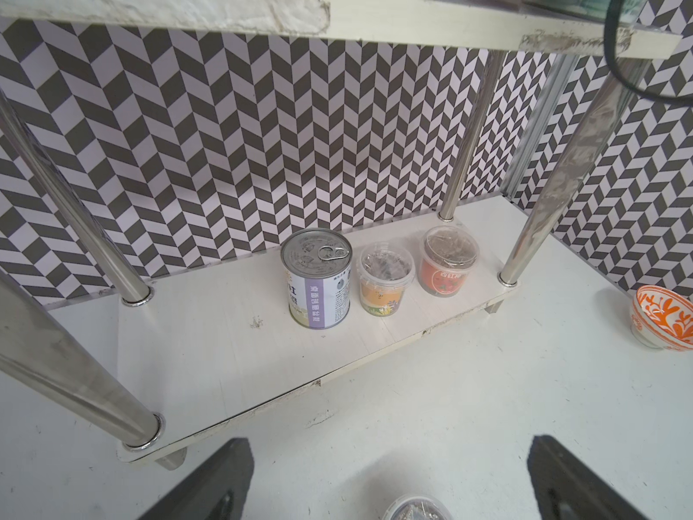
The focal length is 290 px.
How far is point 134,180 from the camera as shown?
397mm

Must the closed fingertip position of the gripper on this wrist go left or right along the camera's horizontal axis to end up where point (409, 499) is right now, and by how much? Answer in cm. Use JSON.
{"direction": "right", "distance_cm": 4.4}

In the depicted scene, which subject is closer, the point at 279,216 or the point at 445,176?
the point at 279,216

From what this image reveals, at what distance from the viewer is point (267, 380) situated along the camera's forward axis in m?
0.299

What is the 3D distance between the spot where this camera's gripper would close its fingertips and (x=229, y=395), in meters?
0.241

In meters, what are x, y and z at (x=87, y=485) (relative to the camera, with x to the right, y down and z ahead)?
(-0.245, 0.201, 0.293)

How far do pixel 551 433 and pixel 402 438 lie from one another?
0.631ft

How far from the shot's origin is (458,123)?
567mm

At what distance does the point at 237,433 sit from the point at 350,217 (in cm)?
39.0

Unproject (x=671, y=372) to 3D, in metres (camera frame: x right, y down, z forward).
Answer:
(0.509, 0.164, 0.394)

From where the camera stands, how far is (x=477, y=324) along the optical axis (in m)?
0.439

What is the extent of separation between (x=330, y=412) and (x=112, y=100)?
0.398 m

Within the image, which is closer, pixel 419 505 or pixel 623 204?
pixel 419 505

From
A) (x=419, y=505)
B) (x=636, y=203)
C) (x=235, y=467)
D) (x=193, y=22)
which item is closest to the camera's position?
(x=235, y=467)

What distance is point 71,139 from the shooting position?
1.157ft

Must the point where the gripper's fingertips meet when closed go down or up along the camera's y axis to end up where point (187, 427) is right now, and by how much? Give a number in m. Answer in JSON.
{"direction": "down", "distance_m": 0.084}

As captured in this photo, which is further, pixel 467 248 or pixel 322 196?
pixel 322 196

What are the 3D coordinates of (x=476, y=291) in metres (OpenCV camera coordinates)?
(0.190, 0.043, 0.401)

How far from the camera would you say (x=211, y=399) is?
28.4 centimetres

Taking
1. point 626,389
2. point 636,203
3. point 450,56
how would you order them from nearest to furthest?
point 626,389 < point 450,56 < point 636,203

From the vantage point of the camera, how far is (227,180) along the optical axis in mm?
443

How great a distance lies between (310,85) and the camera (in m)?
0.416

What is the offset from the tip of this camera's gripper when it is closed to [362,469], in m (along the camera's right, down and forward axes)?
(0.007, 0.156, 0.211)

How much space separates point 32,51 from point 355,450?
473mm

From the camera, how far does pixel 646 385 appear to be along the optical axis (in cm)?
37.8

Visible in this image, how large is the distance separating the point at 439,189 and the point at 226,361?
1.773 ft

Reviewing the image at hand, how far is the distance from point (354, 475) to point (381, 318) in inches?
6.37
